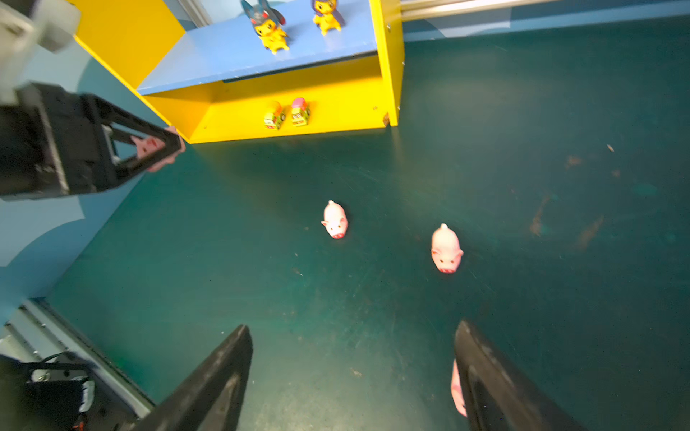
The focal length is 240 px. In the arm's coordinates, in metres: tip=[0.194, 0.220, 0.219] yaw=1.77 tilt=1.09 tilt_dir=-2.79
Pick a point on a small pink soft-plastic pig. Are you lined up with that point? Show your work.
Small pink soft-plastic pig: at (446, 253)
Going straight down, the gripper lands at: (403, 366)
Error right in the image ~ 0.066 m
Error up in the image ~ 0.103 m
Image right, in the arm's axes = (cos(yaw), sin(yaw)) = (cos(1.77), sin(1.77)) = (-0.198, 0.980)
Image up, in the arm's axes = (-sin(yaw), cos(yaw)) = (-0.980, -0.198)
Move = error right * image right + error up * image up = 0.066 * (-0.198, 0.980) + 0.103 * (-0.980, -0.198) = (-0.114, 0.044) m
Goal = tip + move = (0.194, 0.220) + (-0.114, 0.044) = (0.080, 0.264) m
Distance to move = sqrt((-0.114)**2 + 0.044**2) = 0.122 m
Lined up (within 0.02 m)? 0.122 >= 0.02, so no
